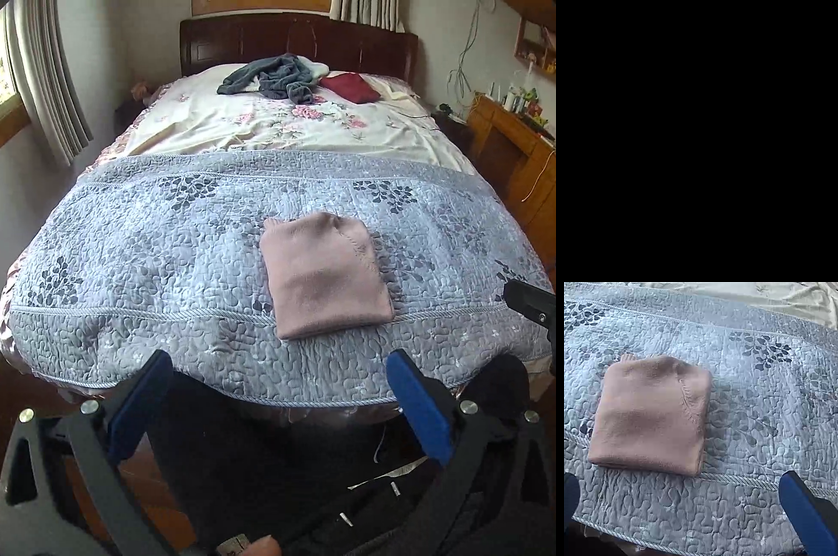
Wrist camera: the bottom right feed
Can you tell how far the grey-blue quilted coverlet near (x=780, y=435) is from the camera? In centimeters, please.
52.8 cm
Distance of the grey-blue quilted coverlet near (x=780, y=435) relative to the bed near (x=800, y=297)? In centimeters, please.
70.7 cm
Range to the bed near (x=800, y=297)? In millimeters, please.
904 mm
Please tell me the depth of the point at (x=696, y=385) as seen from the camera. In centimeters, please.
52.4 cm
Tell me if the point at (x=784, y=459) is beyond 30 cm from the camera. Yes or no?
yes
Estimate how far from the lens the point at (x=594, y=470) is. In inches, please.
17.7 in
